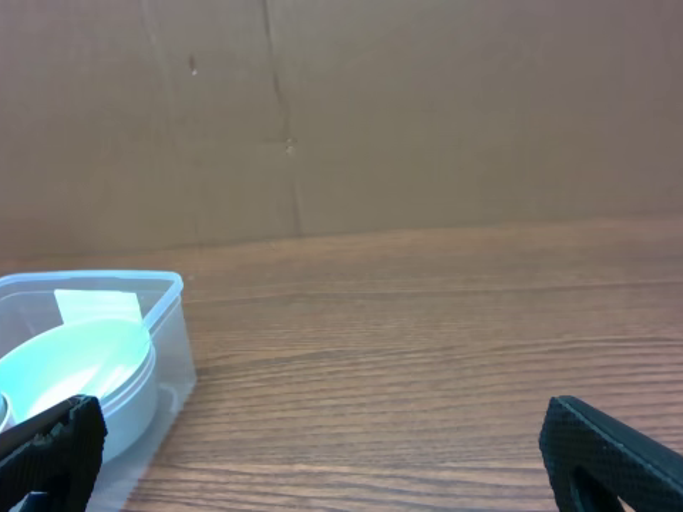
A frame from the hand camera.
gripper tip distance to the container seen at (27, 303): 394 mm
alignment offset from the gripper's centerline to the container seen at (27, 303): left 253 mm; down 134 mm
